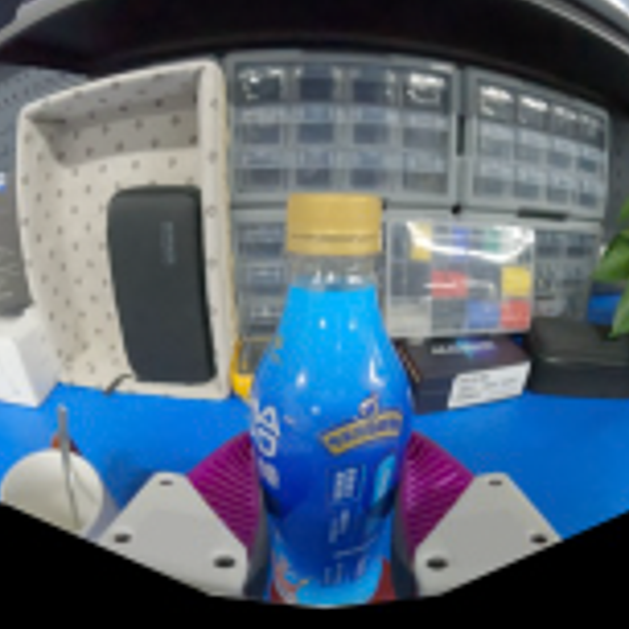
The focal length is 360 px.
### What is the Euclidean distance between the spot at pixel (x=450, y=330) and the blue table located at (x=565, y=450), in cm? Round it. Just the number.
20

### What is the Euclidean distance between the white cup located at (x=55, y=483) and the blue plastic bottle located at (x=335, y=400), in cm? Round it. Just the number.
22

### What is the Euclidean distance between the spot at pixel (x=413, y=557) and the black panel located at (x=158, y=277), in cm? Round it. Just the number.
33

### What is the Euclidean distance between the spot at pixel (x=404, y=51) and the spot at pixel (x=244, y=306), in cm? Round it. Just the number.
47

